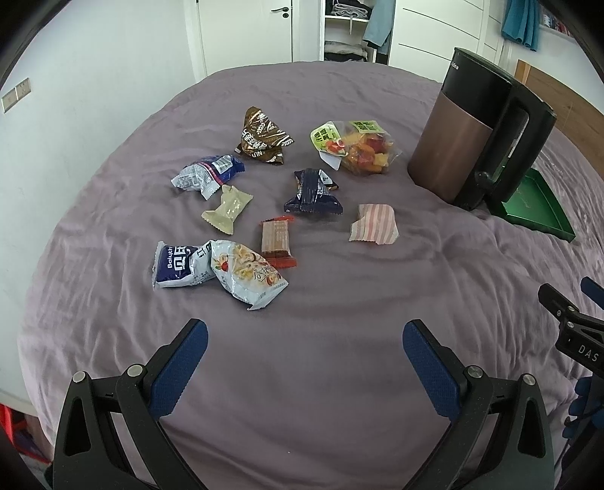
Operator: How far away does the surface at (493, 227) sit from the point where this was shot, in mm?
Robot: 235
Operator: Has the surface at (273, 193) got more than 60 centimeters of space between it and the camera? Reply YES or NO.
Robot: NO
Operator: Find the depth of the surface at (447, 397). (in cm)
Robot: 5.6
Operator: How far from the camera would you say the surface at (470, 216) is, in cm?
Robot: 24.4
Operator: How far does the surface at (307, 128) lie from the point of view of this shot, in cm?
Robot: 35.2
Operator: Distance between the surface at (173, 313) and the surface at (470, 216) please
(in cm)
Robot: 36.1
